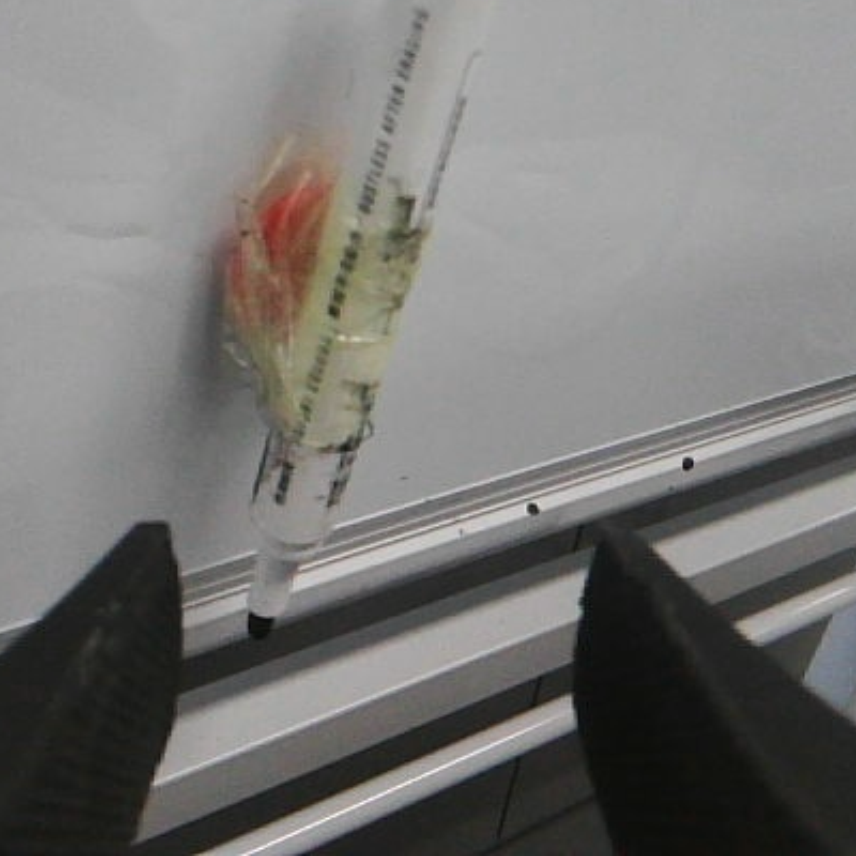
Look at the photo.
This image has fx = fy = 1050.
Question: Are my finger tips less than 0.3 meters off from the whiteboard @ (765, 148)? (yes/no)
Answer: Yes.

